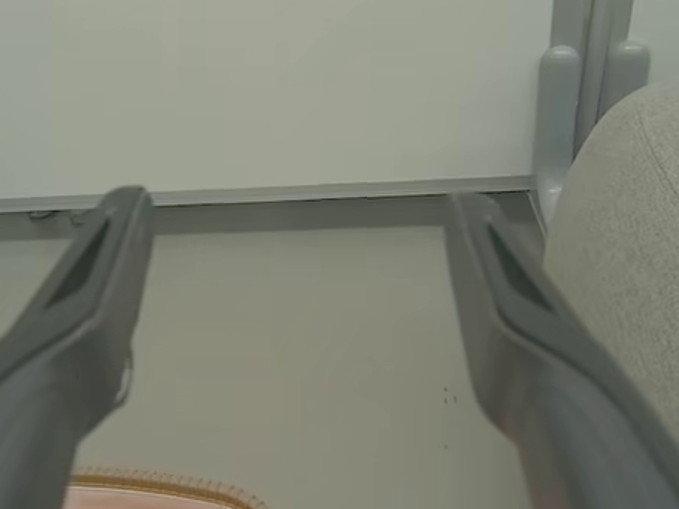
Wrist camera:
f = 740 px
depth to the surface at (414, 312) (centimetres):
78.6
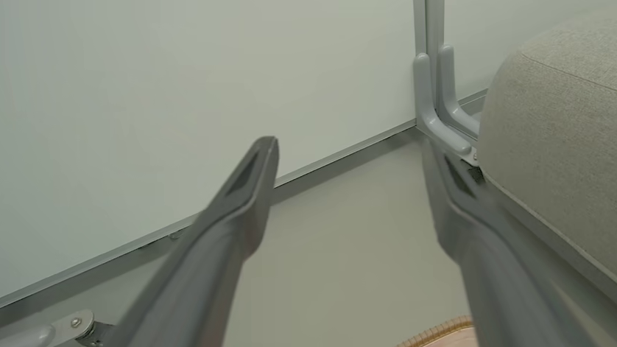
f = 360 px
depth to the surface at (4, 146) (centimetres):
52.9
